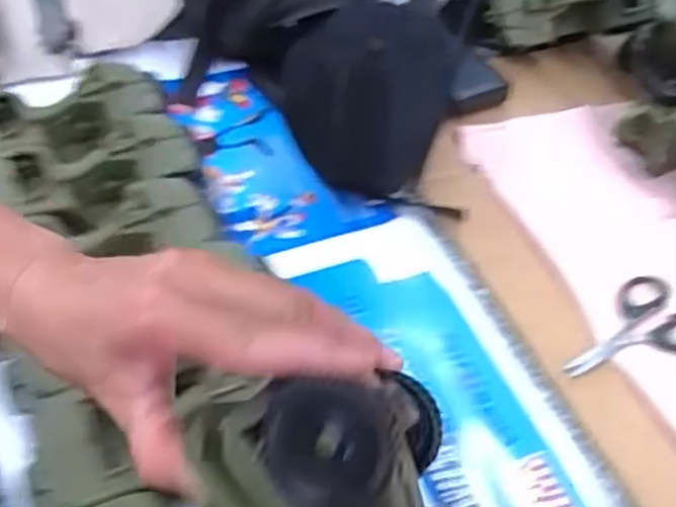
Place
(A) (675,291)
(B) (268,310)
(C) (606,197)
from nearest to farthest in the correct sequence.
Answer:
(B) (268,310) → (A) (675,291) → (C) (606,197)

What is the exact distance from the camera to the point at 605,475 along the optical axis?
0.542m

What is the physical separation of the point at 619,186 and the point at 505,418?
0.278m

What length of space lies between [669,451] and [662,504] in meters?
0.040

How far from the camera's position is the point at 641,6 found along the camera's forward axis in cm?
79.4

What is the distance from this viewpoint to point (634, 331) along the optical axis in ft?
2.005

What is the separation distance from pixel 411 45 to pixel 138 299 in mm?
417

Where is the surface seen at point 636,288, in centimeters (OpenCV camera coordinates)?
(24.0, 2.9, 63.8)

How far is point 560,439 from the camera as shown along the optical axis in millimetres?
558

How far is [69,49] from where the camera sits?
0.801 metres

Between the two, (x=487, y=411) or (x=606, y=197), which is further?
(x=606, y=197)

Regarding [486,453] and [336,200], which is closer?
[486,453]

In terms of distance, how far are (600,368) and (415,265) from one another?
16.6cm

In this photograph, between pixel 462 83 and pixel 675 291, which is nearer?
pixel 675 291

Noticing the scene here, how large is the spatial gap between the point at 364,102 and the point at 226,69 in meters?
0.207

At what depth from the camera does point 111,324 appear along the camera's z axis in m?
0.275

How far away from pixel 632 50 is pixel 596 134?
104 millimetres

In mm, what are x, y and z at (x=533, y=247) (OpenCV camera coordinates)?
(165, -5, 667)

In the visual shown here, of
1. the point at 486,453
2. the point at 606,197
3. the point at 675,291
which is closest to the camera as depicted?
the point at 486,453

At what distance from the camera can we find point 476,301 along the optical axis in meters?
0.634

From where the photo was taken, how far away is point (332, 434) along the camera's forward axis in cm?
25.0

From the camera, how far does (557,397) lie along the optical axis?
22.83 inches

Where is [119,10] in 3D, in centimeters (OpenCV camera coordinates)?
(-28.2, -31.3, 100.8)
